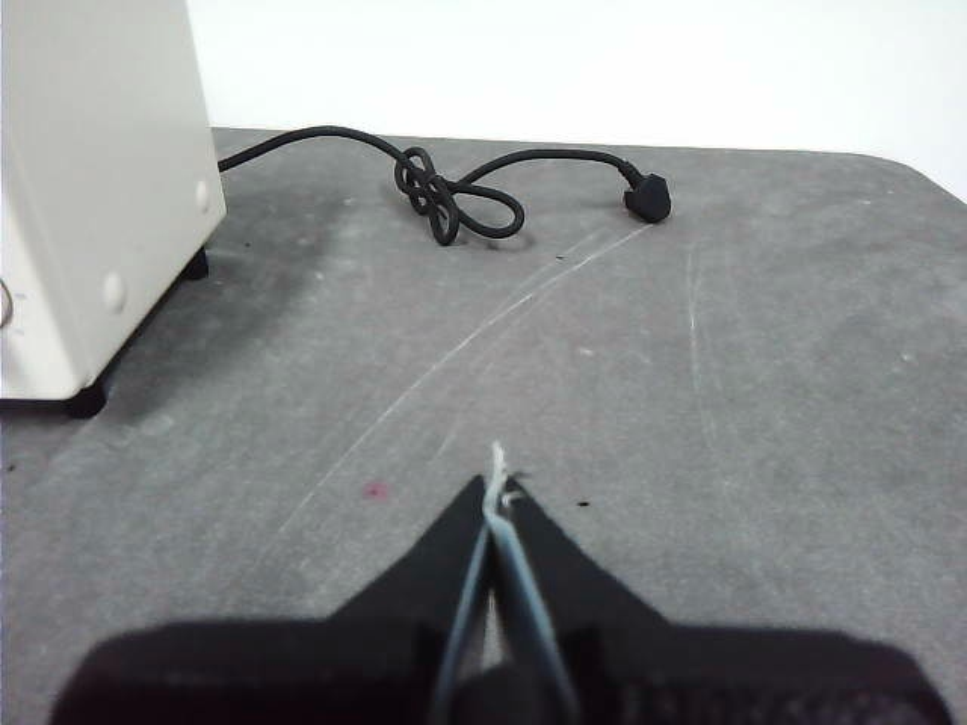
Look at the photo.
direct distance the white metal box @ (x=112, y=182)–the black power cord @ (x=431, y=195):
9.8 inches
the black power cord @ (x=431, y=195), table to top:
1.6 inches
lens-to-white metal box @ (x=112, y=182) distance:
12.0 inches
